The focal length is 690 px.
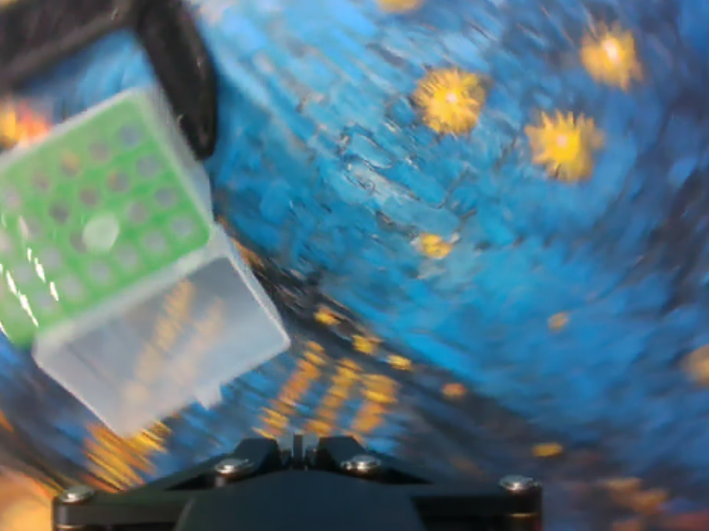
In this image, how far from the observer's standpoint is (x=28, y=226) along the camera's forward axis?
1.130ft

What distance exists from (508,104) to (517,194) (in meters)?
0.068

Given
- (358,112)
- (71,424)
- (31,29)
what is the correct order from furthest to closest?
(71,424) → (358,112) → (31,29)

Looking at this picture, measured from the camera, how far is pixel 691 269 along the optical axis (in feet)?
1.902

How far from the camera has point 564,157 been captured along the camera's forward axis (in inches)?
20.83

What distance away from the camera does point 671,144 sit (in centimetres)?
54.1

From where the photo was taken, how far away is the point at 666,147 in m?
0.541

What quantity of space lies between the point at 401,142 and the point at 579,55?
0.462 ft

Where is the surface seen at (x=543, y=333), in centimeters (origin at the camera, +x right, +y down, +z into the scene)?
(15.3, 5.5, 57.5)

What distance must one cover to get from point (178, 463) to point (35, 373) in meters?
0.133

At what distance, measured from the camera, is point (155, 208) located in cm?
35.3

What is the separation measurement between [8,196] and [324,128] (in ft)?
0.733

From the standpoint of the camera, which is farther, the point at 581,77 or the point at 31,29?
the point at 581,77

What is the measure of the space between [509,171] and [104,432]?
0.371 meters

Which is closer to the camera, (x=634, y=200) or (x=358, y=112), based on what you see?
(x=358, y=112)

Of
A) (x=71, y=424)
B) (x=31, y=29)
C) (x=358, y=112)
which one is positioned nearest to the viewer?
(x=31, y=29)

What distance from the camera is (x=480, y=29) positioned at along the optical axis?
19.14 inches

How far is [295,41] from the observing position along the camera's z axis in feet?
1.527

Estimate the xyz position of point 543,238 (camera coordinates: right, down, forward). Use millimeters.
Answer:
(146, -21, 548)

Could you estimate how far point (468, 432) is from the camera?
0.593m

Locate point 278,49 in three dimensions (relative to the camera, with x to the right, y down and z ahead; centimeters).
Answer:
(-5.1, -14.6, 46.5)

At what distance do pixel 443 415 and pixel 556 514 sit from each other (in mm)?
153

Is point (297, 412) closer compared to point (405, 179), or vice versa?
point (405, 179)
